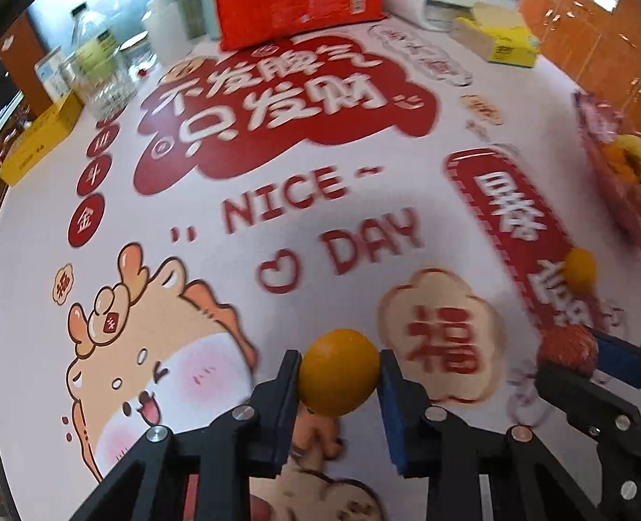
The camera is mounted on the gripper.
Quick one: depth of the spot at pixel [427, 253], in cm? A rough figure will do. 19
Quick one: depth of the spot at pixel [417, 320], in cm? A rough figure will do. 17
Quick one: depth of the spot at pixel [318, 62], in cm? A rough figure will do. 30
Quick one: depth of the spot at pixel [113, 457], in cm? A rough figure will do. 13
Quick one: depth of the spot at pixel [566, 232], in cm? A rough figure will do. 19
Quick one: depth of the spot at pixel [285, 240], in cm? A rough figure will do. 19
